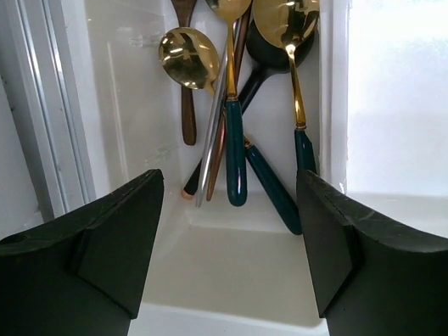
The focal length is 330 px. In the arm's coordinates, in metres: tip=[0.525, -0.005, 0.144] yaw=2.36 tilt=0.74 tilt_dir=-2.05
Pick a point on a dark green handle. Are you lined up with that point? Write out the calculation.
Dark green handle: pixel (236, 167)
Where the gripper would land if lowered vertically: (272, 133)
Gap right in the image ≈ -0.023 m
Gap up in the image ≈ -0.023 m
Image right, in the arm's axes = (cos(yaw), sin(yaw)) = (cos(2.36), sin(2.36)) = (-0.710, 0.704)
Image up, in the arm's axes = (-sin(yaw), cos(yaw)) = (-0.704, -0.710)
Move = gap right · image right + gap up · image up = -0.023 · (-0.710, 0.704) + (-0.023) · (-0.704, -0.710) = (0.033, 0.000) m
Target = tip + move = (0.525, -0.005) + (0.033, 0.000) = (0.558, -0.005) m
Distance to move = √(0.033² + 0.000²) = 0.033 m
Lined up (within 0.02 m)? 0.033 ≥ 0.02, so no
